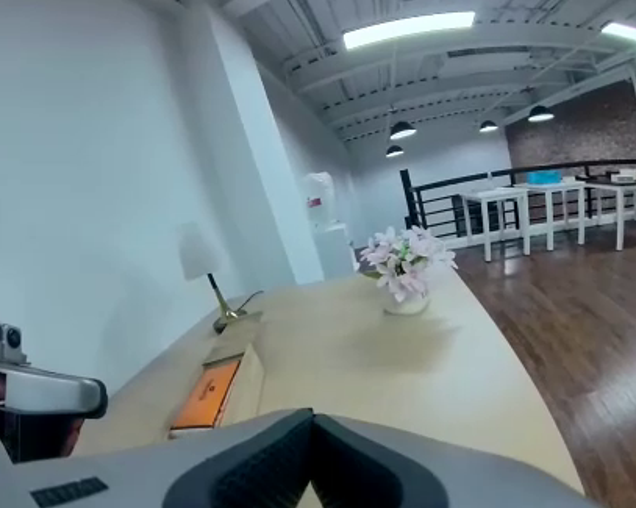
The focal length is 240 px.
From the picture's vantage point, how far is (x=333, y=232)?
1.89 metres

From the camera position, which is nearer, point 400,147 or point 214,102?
point 214,102

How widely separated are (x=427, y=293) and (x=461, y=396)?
298mm

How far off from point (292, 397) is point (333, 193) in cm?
173.7

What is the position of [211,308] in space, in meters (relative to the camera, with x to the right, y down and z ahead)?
(-0.498, 0.245, 1.023)

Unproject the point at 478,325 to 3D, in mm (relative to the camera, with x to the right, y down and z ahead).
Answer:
(319, 132, 397)

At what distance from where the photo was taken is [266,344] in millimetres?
577

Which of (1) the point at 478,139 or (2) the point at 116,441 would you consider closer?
(2) the point at 116,441

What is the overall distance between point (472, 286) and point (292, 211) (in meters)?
1.69

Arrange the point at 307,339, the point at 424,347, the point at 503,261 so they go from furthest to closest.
the point at 503,261 > the point at 307,339 > the point at 424,347

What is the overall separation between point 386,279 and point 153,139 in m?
1.13

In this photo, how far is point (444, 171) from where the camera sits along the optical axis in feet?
16.00

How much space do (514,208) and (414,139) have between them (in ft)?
9.75

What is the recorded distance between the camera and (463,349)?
0.35 m

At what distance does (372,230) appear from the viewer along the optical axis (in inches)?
222.00

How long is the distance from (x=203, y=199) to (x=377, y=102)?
14.241 ft

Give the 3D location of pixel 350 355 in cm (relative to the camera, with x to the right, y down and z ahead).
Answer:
(6.7, 20.2, 44.0)

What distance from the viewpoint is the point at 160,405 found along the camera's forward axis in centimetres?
41.6

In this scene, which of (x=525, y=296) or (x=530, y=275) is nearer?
(x=525, y=296)

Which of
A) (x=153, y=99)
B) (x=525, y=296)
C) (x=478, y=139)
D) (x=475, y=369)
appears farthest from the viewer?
(x=478, y=139)

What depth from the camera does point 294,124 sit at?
3.00 meters

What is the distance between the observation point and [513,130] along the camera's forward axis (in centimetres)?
404.4

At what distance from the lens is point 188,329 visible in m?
0.86
